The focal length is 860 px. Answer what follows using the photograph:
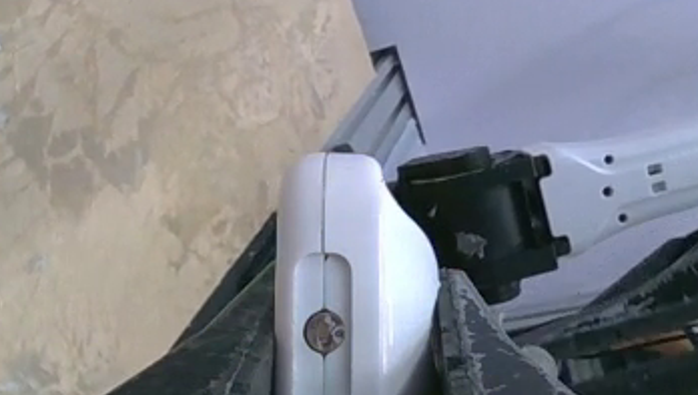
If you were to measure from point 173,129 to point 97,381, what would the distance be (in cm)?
13.4

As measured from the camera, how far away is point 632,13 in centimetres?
72.2

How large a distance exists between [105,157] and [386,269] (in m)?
0.287

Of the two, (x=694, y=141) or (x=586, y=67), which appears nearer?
(x=694, y=141)

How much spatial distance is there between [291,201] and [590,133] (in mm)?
707

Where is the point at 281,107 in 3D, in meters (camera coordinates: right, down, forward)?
(-0.042, -0.058, 0.551)

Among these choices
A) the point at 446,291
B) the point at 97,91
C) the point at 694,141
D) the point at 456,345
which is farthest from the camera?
the point at 694,141

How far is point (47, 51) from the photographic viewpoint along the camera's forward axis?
351 millimetres

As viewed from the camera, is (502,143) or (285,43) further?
(502,143)

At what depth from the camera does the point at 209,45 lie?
47.9 centimetres

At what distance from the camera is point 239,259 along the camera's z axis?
47.2cm

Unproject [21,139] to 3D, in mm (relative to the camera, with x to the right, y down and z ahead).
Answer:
(-121, -22, 329)

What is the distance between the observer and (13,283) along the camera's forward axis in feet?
1.026

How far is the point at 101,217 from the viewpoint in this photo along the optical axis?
0.365 m

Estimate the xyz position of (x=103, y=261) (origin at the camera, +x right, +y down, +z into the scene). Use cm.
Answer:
(-9.9, 2.6, 36.1)

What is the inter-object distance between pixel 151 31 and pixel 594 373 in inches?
12.06

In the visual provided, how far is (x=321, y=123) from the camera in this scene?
609 mm

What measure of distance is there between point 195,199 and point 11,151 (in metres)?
0.124

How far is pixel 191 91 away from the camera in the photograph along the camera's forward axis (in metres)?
0.451

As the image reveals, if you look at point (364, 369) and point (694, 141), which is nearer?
point (364, 369)

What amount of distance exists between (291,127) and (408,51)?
0.262 m

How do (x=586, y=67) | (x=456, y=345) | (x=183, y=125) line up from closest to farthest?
(x=456, y=345) → (x=183, y=125) → (x=586, y=67)

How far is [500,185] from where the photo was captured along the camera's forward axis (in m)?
0.468
